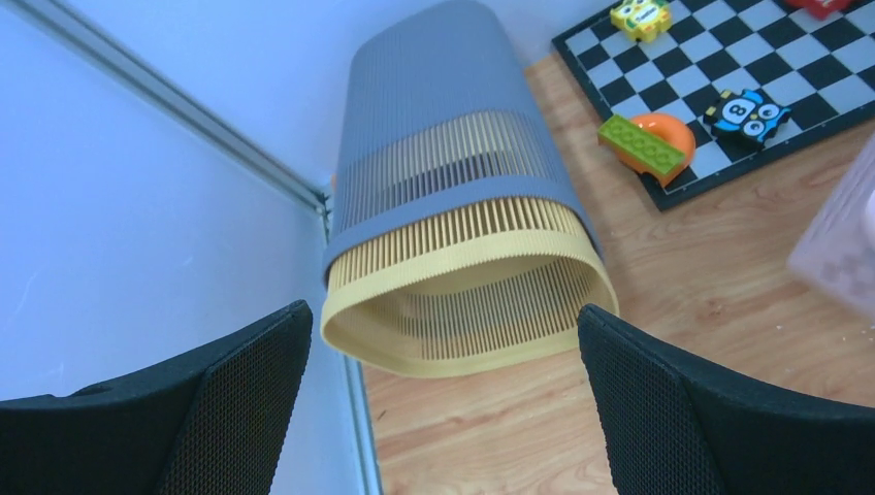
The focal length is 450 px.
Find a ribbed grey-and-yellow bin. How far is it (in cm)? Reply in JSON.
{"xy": [460, 241], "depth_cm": 31.5}
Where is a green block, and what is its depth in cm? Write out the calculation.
Location: (660, 157)
Opposite edges: (605, 123), (675, 166)
Size in pixels = √((675 − 605)² + (166 − 123)²) = 82 px
Real size ≈ 9.4 cm
Depth = focal length × real size ÷ size in pixels = 450 × 9.4 ÷ 82 = 51.6 cm
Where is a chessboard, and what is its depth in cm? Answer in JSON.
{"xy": [739, 45], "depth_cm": 51.8}
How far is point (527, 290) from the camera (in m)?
0.53
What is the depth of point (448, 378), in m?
0.54
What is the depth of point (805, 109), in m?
0.46
